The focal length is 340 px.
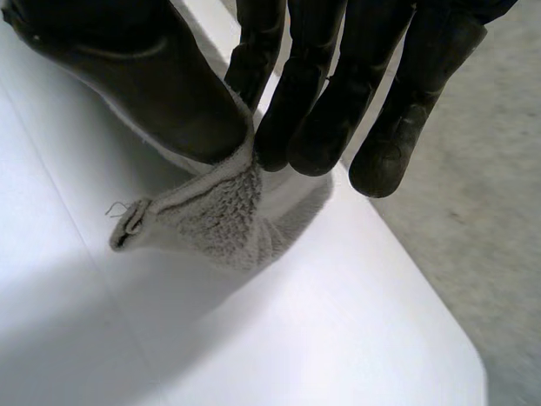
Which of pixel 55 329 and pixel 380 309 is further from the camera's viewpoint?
pixel 380 309

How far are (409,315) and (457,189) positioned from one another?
0.796ft

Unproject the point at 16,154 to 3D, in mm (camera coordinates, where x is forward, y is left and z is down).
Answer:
(217, 164, -31)

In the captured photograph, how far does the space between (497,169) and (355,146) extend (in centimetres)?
23.9

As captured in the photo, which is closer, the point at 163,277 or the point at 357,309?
the point at 163,277

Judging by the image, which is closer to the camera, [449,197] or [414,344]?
[414,344]

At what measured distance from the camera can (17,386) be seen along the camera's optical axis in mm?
155

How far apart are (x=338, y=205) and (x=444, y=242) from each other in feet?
0.732

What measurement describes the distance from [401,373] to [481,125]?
16.14 inches

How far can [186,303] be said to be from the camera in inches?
9.47

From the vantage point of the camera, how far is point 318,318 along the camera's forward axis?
333 mm

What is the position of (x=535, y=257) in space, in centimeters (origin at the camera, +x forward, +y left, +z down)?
(54.5, -42.2, 8.8)

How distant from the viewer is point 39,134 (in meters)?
0.238

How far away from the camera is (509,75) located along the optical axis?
52.5cm

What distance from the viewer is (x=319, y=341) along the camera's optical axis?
0.315 m

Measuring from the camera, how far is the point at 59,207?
0.709 ft

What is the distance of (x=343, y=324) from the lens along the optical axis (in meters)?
0.356

